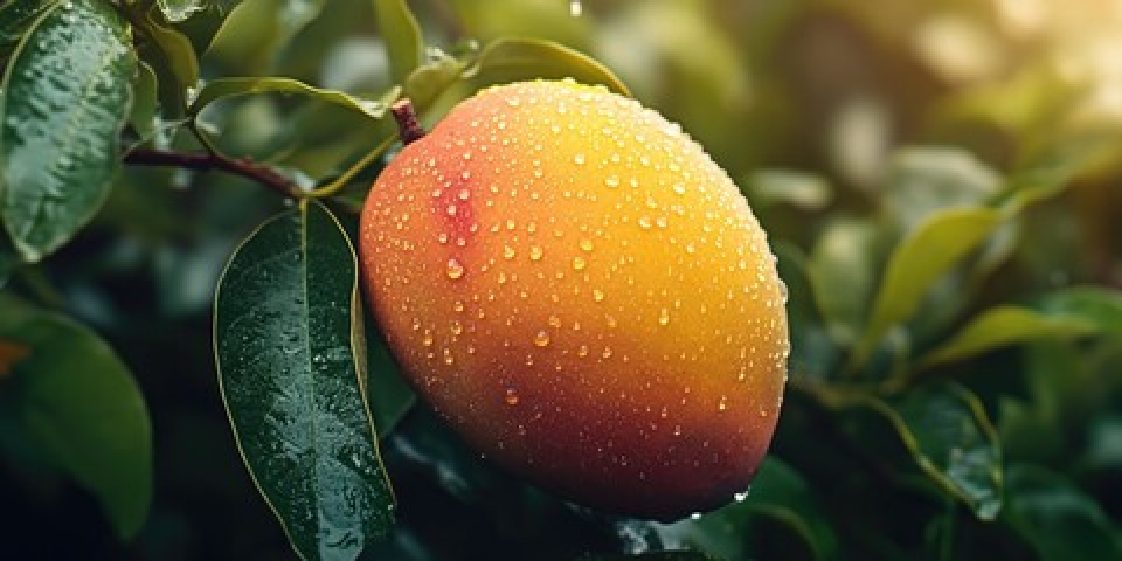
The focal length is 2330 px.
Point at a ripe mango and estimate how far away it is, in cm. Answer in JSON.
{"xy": [580, 298], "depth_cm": 49.7}
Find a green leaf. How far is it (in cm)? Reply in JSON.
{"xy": [291, 87], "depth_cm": 52.6}
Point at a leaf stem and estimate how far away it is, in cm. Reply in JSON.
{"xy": [216, 164], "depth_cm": 55.8}
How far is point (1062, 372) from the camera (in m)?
0.735
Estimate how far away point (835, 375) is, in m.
0.722
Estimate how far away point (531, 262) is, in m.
0.499
